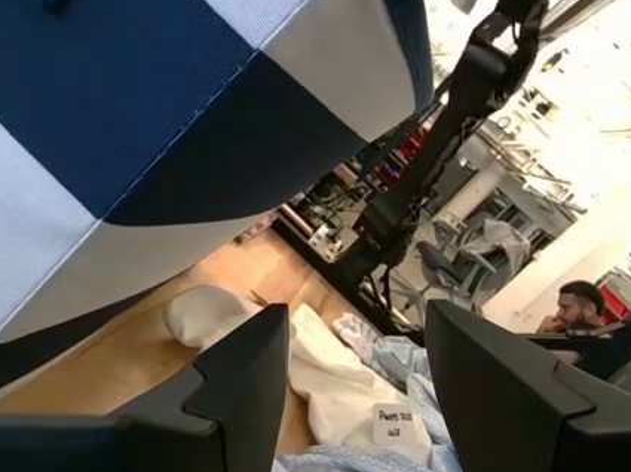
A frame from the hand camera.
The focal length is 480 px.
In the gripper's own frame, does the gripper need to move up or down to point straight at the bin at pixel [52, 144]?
up
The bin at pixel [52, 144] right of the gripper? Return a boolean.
false
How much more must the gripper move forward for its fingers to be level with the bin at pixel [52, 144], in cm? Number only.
4.2
